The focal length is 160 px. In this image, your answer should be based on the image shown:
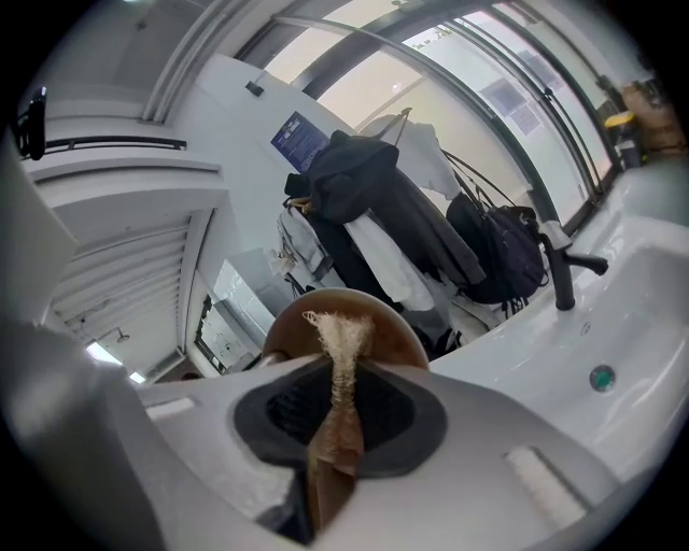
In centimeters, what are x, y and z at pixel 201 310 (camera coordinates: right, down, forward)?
(-254.3, 63.5, 225.6)

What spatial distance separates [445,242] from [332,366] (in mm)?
601

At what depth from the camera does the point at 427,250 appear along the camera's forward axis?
617 mm

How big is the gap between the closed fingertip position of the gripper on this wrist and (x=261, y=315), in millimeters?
1127

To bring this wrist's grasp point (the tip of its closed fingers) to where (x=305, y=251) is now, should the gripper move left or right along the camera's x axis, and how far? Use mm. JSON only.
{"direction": "left", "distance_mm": 196}

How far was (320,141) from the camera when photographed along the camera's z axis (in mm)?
877

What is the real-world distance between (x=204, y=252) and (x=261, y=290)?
4.479ft

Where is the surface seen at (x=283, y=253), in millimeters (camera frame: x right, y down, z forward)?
(-339, -115, 840)

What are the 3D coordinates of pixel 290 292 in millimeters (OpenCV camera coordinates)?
(-442, 139, 1230)

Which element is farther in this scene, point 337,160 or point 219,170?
point 219,170

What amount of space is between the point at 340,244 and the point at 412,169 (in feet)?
1.568

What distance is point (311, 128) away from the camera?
85.9 centimetres

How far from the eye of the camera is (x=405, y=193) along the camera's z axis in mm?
537

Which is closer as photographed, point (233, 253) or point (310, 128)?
point (310, 128)

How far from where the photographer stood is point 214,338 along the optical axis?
4.164 ft

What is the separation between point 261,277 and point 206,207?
0.970m

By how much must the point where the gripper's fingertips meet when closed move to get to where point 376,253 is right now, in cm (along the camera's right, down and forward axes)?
(11.7, -13.0, 47.5)

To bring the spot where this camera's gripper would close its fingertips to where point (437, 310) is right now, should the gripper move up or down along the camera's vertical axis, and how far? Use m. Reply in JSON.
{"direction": "down", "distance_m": 0.199}

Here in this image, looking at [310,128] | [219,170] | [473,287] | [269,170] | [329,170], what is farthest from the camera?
[219,170]

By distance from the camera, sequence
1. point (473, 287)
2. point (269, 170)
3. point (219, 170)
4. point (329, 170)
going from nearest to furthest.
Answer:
point (329, 170)
point (473, 287)
point (269, 170)
point (219, 170)

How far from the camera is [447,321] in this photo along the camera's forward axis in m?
1.025

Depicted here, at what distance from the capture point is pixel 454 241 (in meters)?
0.507

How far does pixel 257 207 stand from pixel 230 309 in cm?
87.7

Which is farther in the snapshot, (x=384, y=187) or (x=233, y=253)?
(x=233, y=253)

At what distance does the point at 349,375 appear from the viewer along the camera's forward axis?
98 millimetres

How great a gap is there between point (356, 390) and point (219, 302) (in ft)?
4.905

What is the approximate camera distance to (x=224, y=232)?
140.6cm
